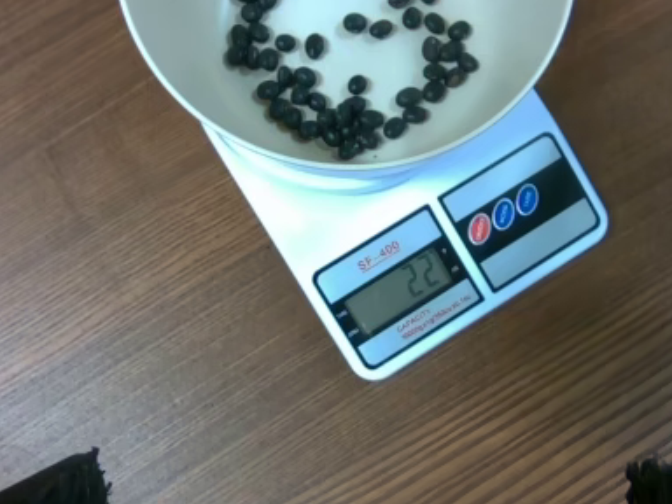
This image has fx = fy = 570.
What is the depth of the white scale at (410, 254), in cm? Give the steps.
Real size ≈ 15.1 cm
Opposite edges: (285, 261), (543, 104)
Apparent size = √((543 - 285)² + (261 - 104)²) = 302 px
Distance from the camera = focal length · real size / apparent size = 570 · 15.1 / 302 = 28.5 cm
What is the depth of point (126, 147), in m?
0.297
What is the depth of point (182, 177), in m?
0.297
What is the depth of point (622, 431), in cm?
30.0
